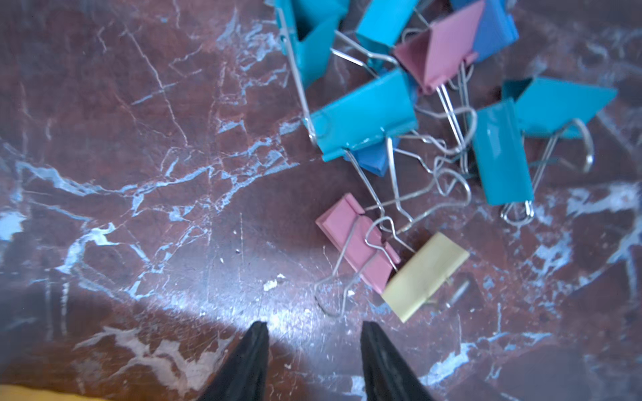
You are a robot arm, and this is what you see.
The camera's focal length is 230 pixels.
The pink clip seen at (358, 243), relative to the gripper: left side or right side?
Right, I think.
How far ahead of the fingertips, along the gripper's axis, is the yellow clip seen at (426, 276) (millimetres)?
Approx. 35 millimetres.
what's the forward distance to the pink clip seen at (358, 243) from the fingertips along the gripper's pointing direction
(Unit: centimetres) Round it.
Approximately 5 centimetres.
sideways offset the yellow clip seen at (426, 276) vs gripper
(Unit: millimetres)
Roughly 63 millimetres to the right for the yellow clip seen at (426, 276).
